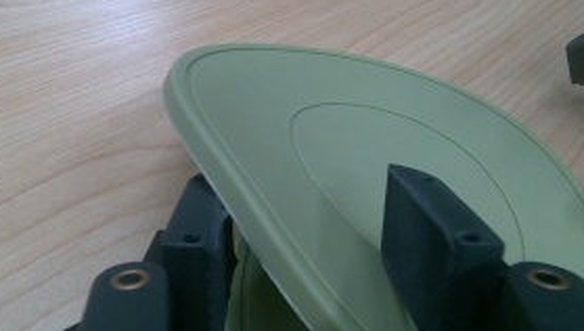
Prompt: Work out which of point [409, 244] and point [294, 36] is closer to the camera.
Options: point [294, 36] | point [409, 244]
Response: point [409, 244]

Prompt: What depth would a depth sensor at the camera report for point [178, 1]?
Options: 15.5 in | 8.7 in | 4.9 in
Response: 8.7 in

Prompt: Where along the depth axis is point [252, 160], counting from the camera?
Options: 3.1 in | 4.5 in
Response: 4.5 in

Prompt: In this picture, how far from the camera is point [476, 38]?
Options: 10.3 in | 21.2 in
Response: 10.3 in

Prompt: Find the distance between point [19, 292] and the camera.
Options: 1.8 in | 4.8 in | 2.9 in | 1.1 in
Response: 4.8 in

